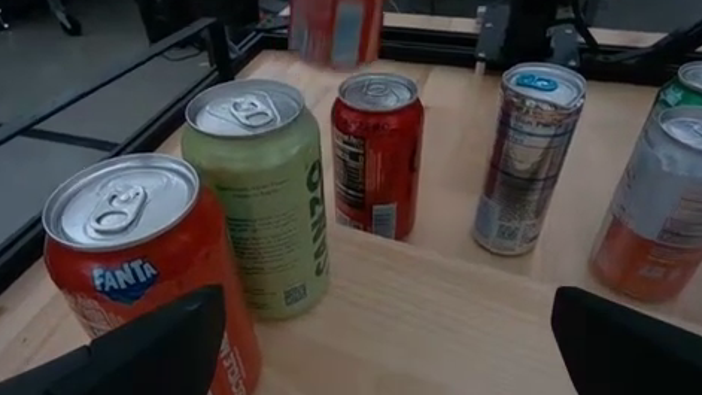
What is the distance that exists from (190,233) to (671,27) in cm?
350.5

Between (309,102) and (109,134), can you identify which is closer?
(309,102)

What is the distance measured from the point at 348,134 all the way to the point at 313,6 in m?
0.085

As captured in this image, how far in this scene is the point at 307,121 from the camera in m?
0.230

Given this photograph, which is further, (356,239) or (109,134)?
(109,134)

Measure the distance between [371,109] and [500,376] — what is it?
0.582 feet

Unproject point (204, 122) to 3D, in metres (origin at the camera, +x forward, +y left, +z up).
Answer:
(0.217, 0.065, 0.033)

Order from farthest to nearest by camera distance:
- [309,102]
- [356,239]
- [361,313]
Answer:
[309,102]
[356,239]
[361,313]

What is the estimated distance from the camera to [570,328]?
99 millimetres

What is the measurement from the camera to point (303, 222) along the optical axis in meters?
0.242

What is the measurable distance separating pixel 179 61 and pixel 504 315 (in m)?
2.818

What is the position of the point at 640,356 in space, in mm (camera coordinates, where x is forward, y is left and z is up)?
(79, -48, -27)

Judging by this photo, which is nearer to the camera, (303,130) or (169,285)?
(169,285)

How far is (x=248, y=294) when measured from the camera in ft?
0.863

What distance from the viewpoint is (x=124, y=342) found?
7.4cm

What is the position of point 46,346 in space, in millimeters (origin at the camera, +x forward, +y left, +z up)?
(322, 208, -102)

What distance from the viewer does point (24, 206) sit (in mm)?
1772

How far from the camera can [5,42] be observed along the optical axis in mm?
3006

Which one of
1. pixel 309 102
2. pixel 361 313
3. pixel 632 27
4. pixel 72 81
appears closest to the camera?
pixel 361 313

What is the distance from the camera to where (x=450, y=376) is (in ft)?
0.824

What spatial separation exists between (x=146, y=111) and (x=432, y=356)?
2.361 meters

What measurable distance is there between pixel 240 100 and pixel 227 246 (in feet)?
0.246

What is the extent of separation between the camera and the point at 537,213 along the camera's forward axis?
0.351m
